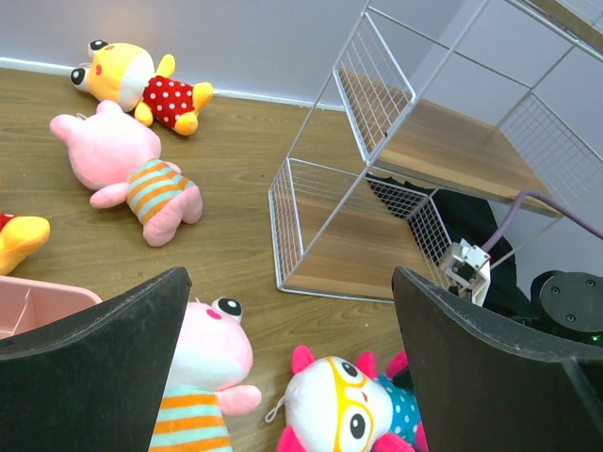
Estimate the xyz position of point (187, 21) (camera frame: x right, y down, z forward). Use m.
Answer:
(-0.204, -0.369, 0.644)

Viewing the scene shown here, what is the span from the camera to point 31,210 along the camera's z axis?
1.439 ft

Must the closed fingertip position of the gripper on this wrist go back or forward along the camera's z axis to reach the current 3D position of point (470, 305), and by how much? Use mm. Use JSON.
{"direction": "back", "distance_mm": 48}

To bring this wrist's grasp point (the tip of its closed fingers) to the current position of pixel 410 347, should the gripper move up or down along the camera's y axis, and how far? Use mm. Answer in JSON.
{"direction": "down", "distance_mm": 22}

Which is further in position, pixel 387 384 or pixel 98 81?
pixel 98 81

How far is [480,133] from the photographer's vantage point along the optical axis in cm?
52.9

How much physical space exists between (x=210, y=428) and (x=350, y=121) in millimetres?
335

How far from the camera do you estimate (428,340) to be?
11.0 cm

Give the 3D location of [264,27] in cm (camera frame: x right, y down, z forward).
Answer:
(-7.7, -39.3, 71.0)

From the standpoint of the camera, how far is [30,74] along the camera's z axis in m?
0.575

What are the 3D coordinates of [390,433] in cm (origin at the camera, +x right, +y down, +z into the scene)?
(9.4, 22.0, 39.6)

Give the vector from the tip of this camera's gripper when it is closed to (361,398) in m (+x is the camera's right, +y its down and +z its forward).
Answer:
(0.066, 0.157, 0.235)

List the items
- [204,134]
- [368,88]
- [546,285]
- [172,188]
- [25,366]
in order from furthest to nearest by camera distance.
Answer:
1. [204,134]
2. [172,188]
3. [368,88]
4. [546,285]
5. [25,366]

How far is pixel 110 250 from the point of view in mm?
450

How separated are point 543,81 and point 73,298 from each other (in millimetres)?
916

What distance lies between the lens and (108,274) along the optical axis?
1.412 ft

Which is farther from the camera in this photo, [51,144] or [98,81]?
[98,81]

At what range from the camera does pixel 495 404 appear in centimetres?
7.1

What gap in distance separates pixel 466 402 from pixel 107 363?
8.7 centimetres

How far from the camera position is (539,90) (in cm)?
77.5

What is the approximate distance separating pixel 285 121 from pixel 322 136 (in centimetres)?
9.3

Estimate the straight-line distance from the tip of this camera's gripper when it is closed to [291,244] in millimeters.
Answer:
383

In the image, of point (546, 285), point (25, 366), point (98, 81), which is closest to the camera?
point (25, 366)

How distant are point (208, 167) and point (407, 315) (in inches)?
21.23

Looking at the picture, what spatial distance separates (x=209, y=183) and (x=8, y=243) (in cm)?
29.1

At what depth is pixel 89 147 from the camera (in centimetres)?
44.7

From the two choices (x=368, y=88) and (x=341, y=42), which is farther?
(x=341, y=42)
